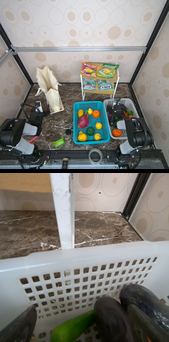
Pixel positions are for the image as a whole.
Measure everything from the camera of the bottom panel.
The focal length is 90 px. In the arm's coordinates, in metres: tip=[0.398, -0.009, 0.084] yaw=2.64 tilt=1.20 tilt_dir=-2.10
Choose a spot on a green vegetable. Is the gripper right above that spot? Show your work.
Green vegetable: pixel (72, 325)
Where the gripper would land: (78, 319)
Error right in the image ≈ -0.008 m
Error up in the image ≈ -0.007 m
Image right, in the arm's axes = (cos(yaw), sin(yaw)) = (cos(2.64), sin(2.64)) = (-0.877, 0.481)
Image up, in the arm's axes = (-sin(yaw), cos(yaw)) = (-0.481, -0.877)
Move = error right × image right + error up × image up = -0.008 × (-0.877, 0.481) + (-0.007) × (-0.481, -0.877) = (0.010, 0.002) m
Target = tip + move = (0.398, -0.009) + (0.010, 0.002) = (0.408, -0.007) m
Length of the move = √(0.010² + 0.002²) = 0.010 m
Lined up (within 0.02 m)? 0.010 < 0.02, so yes
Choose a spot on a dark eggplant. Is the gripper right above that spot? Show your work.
Dark eggplant: pixel (107, 316)
Where the gripper would land: (78, 319)
Error right in the image ≈ 0.032 m
Error up in the image ≈ -0.001 m
Image right, in the arm's axes = (cos(yaw), sin(yaw)) = (cos(2.64), sin(2.64)) = (-0.877, 0.481)
Image up, in the arm's axes = (-sin(yaw), cos(yaw)) = (-0.481, -0.877)
Move = error right × image right + error up × image up = 0.032 × (-0.877, 0.481) + (-0.001) × (-0.481, -0.877) = (-0.028, 0.016) m
Target = tip + move = (0.398, -0.009) + (-0.028, 0.016) = (0.370, 0.007) m
Length of the move = √((-0.028)² + 0.016²) = 0.032 m
Lined up (within 0.02 m)? 0.032 ≥ 0.02, so no
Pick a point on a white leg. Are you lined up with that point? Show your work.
White leg: pixel (64, 217)
Where the gripper would land: (78, 319)
Error right in the image ≈ -0.019 m
Error up in the image ≈ 0.047 m
Image right, in the arm's axes = (cos(yaw), sin(yaw)) = (cos(2.64), sin(2.64)) = (-0.877, 0.481)
Image up, in the arm's axes = (-sin(yaw), cos(yaw)) = (-0.481, -0.877)
Move = error right × image right + error up × image up = -0.019 × (-0.877, 0.481) + 0.047 × (-0.481, -0.877) = (-0.006, -0.050) m
Target = tip + move = (0.398, -0.009) + (-0.006, -0.050) = (0.392, -0.059) m
Length of the move = √((-0.006)² + (-0.050)²) = 0.050 m
Lined up (within 0.02 m)? 0.050 ≥ 0.02, so no
